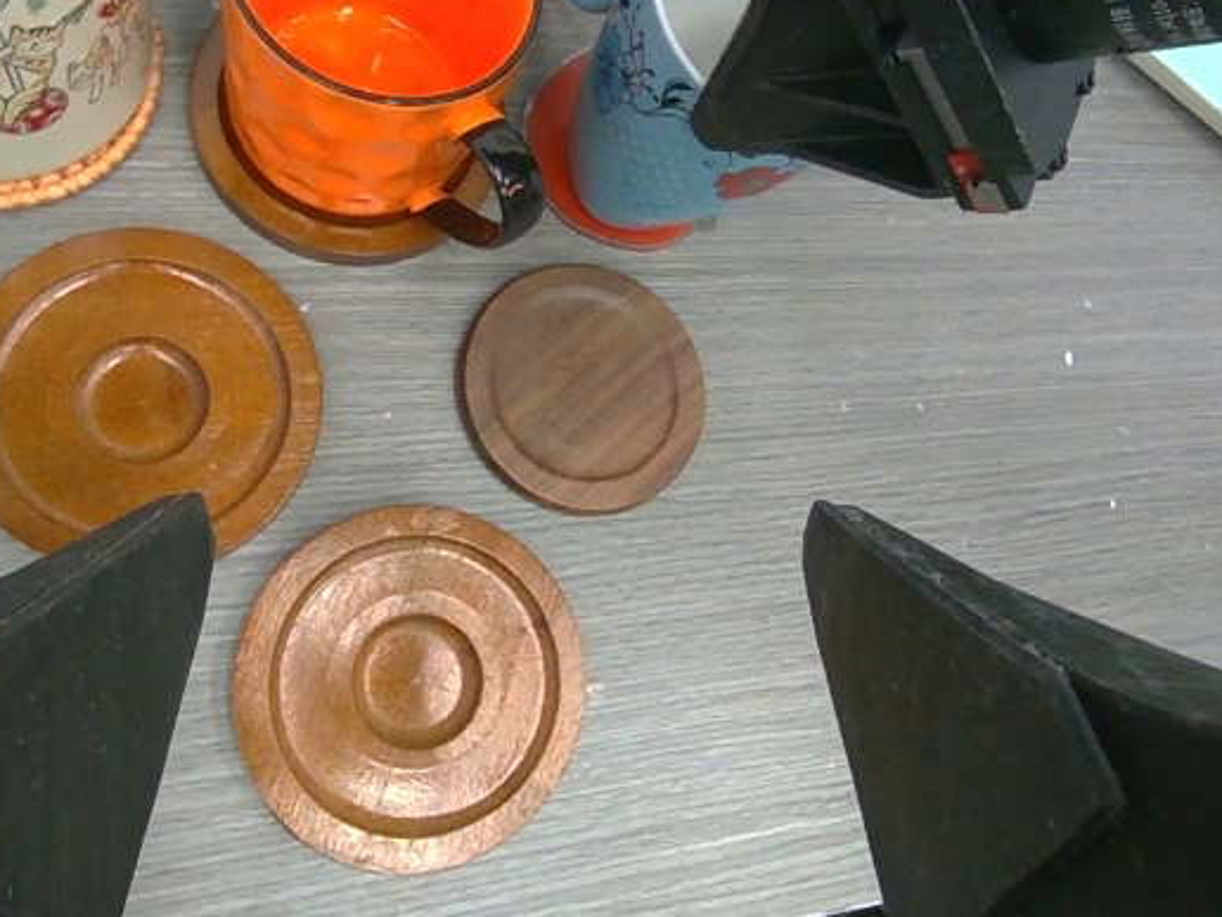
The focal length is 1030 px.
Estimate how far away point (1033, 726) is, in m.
0.08
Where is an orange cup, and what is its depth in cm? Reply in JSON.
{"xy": [377, 22], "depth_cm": 35.3}
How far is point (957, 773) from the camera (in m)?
0.10
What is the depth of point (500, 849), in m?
0.32
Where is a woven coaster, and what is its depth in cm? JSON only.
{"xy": [29, 183], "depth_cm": 32.0}
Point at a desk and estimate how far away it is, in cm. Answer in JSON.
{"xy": [1062, 437], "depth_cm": 41.5}
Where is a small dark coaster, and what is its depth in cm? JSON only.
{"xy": [586, 387], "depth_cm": 35.7}
